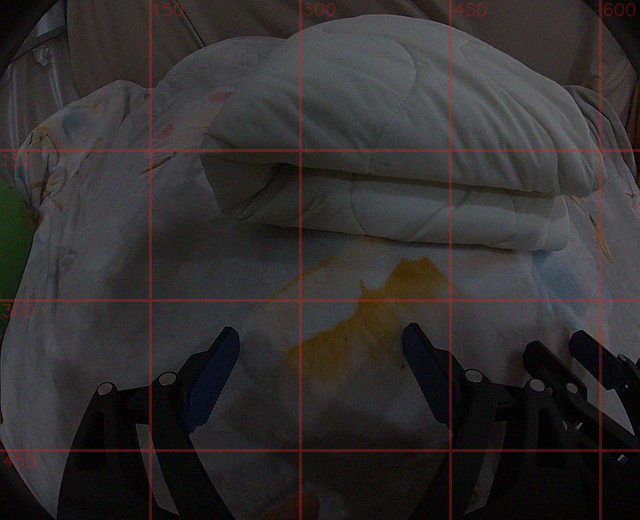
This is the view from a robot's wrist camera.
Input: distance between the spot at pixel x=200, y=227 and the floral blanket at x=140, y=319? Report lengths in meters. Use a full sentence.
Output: From the spot at pixel x=200, y=227 to the floral blanket at x=140, y=319 it is 0.072 meters.
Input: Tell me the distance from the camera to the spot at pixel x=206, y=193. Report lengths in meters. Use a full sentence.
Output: The distance between the lens and the spot at pixel x=206, y=193 is 0.172 meters.
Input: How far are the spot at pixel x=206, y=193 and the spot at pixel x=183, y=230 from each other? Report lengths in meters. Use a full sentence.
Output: The spot at pixel x=206, y=193 and the spot at pixel x=183, y=230 sit about 0.038 meters from each other.
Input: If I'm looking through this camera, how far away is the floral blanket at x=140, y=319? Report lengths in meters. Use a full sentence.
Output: Seen from the camera, the floral blanket at x=140, y=319 lies at a depth of 0.114 meters.
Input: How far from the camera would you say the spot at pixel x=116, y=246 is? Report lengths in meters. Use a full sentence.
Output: The distance between the lens and the spot at pixel x=116, y=246 is 0.149 meters.
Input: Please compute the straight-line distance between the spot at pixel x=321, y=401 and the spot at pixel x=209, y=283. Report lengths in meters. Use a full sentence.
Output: The straight-line distance between the spot at pixel x=321, y=401 and the spot at pixel x=209, y=283 is 0.084 meters.
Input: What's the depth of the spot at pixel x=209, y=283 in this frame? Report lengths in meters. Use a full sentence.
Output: From the lens, the spot at pixel x=209, y=283 is about 0.127 meters away.
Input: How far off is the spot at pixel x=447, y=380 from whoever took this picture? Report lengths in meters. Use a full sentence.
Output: The z-distance from the camera to the spot at pixel x=447, y=380 is 0.067 meters.
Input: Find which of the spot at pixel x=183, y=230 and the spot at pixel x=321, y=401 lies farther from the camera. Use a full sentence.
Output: Comparing how far the spot at pixel x=183, y=230 and the spot at pixel x=321, y=401 are from the camera, the farther is the spot at pixel x=183, y=230.
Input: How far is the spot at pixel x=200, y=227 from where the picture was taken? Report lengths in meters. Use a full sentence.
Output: Measured from the camera, the spot at pixel x=200, y=227 is 0.151 meters away.
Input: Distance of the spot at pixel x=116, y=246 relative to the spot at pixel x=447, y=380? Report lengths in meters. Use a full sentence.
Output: The distance from the spot at pixel x=447, y=380 to the spot at pixel x=116, y=246 is 0.227 meters.
